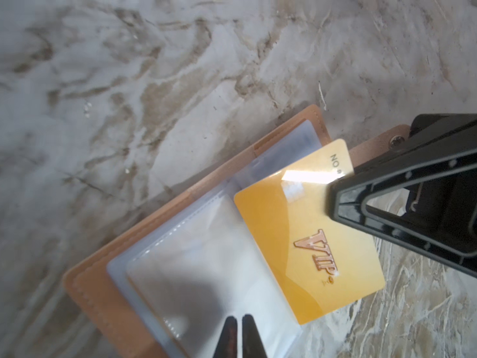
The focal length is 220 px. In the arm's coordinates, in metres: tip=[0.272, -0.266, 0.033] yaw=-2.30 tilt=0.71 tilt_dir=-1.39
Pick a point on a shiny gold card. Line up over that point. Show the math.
Shiny gold card: at (296, 250)
Spot straight below the gripper: (218, 315)
Offset right in the image ≈ 0.033 m
Offset up in the image ≈ 0.031 m
Image right, in the arm's axes = (cos(yaw), sin(yaw)) = (cos(-2.30), sin(-2.30)) = (-0.666, -0.746)
Image up, in the arm's axes = (-sin(yaw), cos(yaw)) = (0.746, -0.666)
Move = offset right × image right + offset up × image up = 0.033 × (-0.666, -0.746) + 0.031 × (0.746, -0.666) = (0.001, -0.045) m
Goal = tip + move = (0.272, -0.266) + (0.001, -0.045) = (0.273, -0.311) m
Distance to move = √(0.001² + (-0.045)²) = 0.045 m
Lined up before moving (within 0.02 m)? 0.045 ≥ 0.02, so no
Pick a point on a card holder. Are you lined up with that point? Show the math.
Card holder: at (86, 287)
Spot straight below the gripper: (218, 315)
Offset right in the image ≈ -0.056 m
Offset up in the image ≈ 0.019 m
Image right, in the arm's axes = (cos(yaw), sin(yaw)) = (cos(-2.30), sin(-2.30)) = (-0.666, -0.746)
Image up, in the arm's axes = (-sin(yaw), cos(yaw)) = (0.746, -0.666)
Move = offset right × image right + offset up × image up = -0.056 × (-0.666, -0.746) + 0.019 × (0.746, -0.666) = (0.051, 0.029) m
Goal = tip + move = (0.272, -0.266) + (0.051, 0.029) = (0.323, -0.237) m
Distance to move = √(0.051² + 0.029²) = 0.059 m
Lined up (within 0.02 m)? 0.059 ≥ 0.02, so no
